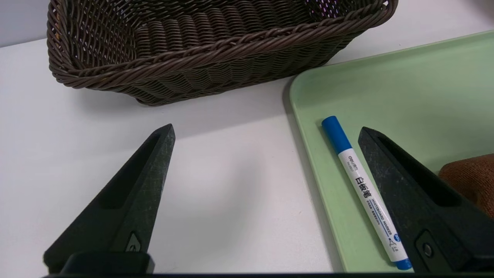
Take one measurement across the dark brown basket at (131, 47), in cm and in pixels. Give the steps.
Physical span ~ 26.6 cm
Opposite edges: (48, 52), (336, 52)
Apparent span = 336 - 48 = 288 px
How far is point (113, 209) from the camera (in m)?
0.072
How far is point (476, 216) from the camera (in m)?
0.069
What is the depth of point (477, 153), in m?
0.239
